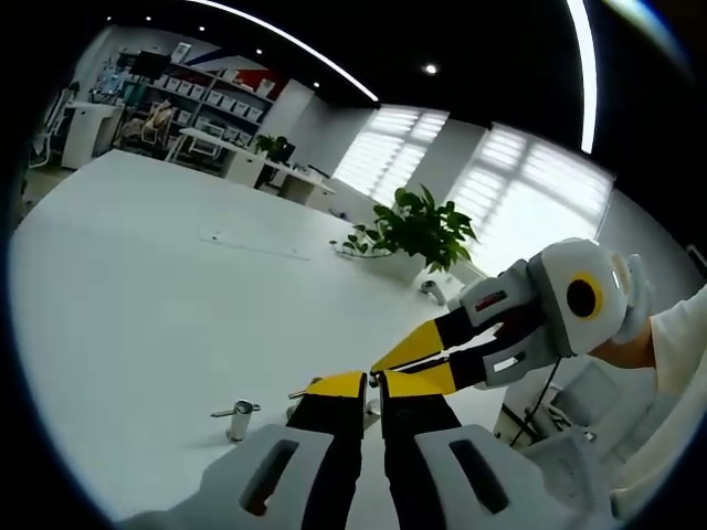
Query: Say the depth of the point at x=453, y=274. A rough figure will do. Answer in a sentence.
Result: The distance between the lens and the point at x=453, y=274 is 2.4 meters.
Query: What's the z-distance of the point at x=470, y=163 from the camera? A rough figure will do. Answer in a sentence.
Result: The point at x=470, y=163 sits 2.5 meters from the camera.
Query: I need to know: is the point at x=541, y=169 over 0.8 meters from the camera? Reply YES or NO.
Result: YES.
Query: Of the point at x=509, y=257 and the point at x=198, y=167, which is a longer way from the camera? Answer in a sentence.
Result: Measured from the camera, the farther of the point at x=509, y=257 and the point at x=198, y=167 is the point at x=198, y=167.
Query: How far is the point at x=312, y=229 from where the picture was taken? A rough figure will do. Answer in a sentence.
Result: From the viewpoint of this photo, the point at x=312, y=229 is 0.8 meters away.
Query: What's the camera's distance to the point at x=286, y=102? A rough figure will do. Answer in a sentence.
Result: The picture puts the point at x=286, y=102 at a depth of 3.9 meters.
